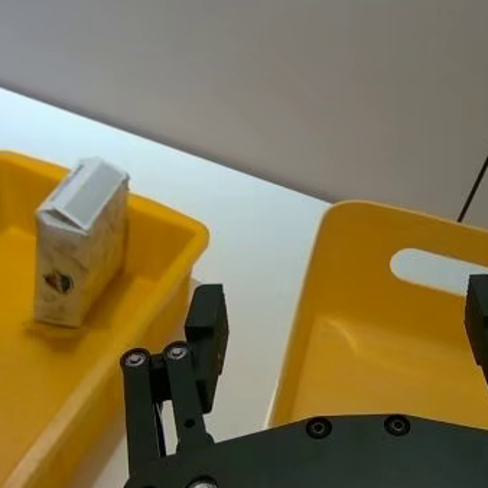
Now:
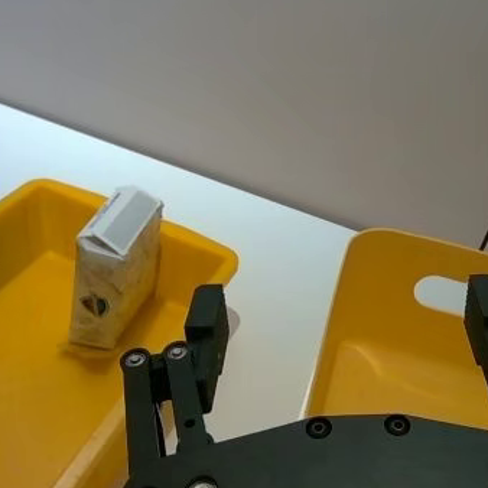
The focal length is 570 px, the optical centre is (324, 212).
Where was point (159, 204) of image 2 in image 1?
[125, 176]
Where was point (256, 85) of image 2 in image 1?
[227, 53]
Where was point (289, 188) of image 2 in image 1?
[263, 160]
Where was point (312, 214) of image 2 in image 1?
[287, 187]
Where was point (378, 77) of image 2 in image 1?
[354, 44]
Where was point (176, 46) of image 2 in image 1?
[143, 12]
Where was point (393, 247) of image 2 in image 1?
[369, 220]
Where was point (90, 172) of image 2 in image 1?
[54, 144]
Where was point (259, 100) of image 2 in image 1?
[230, 69]
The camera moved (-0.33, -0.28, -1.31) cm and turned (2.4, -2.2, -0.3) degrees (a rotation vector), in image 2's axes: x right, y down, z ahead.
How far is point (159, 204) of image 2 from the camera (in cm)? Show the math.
Same point in image 1: (125, 176)
Lens distortion: small
Without the rotation = (125, 176) rotated by (-2.4, 2.2, 0.3) degrees = (150, 199)
Disparity in x = 150 - 159 = -9 px, too small to triangulate
Estimated depth ≈ 39.4 cm
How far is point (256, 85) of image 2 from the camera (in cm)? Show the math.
Same point in image 1: (227, 53)
Lens distortion: small
Without the rotation = (227, 53) rotated by (-2.4, 2.2, 0.3) degrees = (251, 79)
Disparity in y = 79 - 85 = -6 px, too small to triangulate
Estimated depth ≈ 54.7 cm
